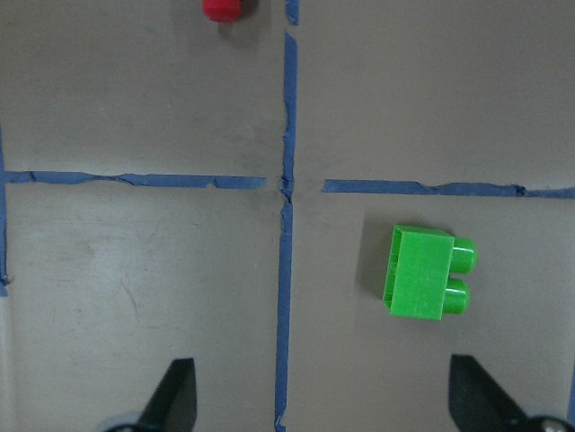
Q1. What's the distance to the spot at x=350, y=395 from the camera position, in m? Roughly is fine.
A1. About 0.35 m.

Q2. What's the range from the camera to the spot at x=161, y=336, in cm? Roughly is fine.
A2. I'd say 35 cm.

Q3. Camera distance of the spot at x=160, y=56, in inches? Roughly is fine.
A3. I'd say 13 in.

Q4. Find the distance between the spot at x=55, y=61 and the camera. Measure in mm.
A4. Roughly 328 mm from the viewpoint.

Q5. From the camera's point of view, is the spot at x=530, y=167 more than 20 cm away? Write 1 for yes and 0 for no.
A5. 1

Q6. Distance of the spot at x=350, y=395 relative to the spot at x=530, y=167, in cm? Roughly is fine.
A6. I'd say 23 cm.

